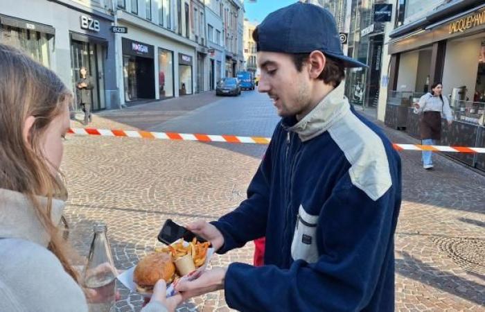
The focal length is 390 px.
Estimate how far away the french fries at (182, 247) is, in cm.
163.8
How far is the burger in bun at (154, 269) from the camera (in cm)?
150.3
